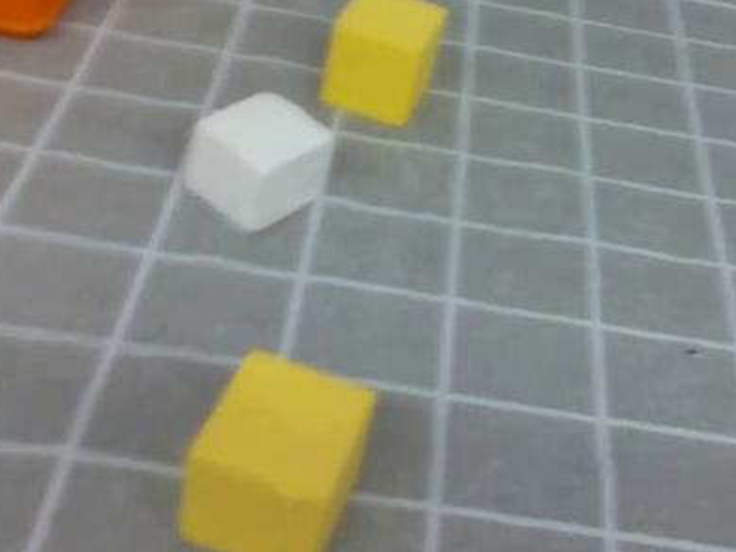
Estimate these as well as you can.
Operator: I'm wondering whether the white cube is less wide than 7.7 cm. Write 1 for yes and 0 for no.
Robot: 1
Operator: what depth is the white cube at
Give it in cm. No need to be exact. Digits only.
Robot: 36
